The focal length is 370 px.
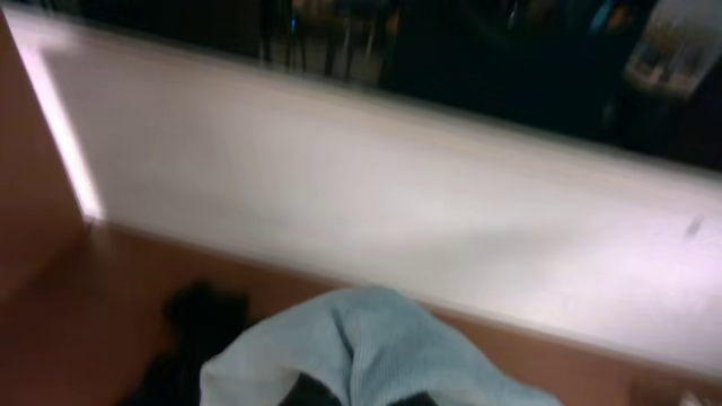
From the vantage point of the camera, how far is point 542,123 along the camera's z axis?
538mm

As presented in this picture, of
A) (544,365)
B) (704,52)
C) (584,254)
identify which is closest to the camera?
(704,52)

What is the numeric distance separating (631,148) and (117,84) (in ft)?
2.598

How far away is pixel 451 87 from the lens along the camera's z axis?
532 millimetres

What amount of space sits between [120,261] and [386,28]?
656 millimetres

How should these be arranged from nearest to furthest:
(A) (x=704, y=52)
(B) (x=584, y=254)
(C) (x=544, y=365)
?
1. (A) (x=704, y=52)
2. (B) (x=584, y=254)
3. (C) (x=544, y=365)

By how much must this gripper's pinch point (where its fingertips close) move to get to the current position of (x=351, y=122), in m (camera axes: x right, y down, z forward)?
(-0.015, -0.155, 0.452)

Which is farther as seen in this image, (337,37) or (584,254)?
(584,254)

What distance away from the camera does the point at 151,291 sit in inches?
26.69

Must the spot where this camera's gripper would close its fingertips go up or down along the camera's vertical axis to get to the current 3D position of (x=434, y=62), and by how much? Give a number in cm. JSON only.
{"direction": "up", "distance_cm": 23.3}

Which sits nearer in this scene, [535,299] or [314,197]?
[314,197]

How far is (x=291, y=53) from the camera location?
1.773 feet

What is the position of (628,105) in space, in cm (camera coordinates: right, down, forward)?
(36.9, -13.6, 50.1)

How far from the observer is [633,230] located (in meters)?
0.576

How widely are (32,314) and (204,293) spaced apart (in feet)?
0.939

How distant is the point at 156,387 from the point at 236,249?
0.299 meters

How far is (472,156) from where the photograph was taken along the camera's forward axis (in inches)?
21.52

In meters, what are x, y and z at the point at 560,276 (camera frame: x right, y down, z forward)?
(0.361, 0.133, 0.663)

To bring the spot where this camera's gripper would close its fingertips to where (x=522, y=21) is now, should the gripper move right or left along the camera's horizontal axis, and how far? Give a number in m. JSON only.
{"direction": "right", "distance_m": 0.208}

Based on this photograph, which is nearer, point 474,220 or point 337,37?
point 337,37

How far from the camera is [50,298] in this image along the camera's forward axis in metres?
0.630

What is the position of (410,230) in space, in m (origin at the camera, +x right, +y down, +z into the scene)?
(0.086, 0.048, 0.656)

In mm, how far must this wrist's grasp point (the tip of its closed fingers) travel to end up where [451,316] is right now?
716

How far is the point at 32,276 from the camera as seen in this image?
655 mm

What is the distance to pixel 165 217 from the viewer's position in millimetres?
747

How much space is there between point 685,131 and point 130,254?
968 millimetres

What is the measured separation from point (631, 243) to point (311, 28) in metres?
0.603
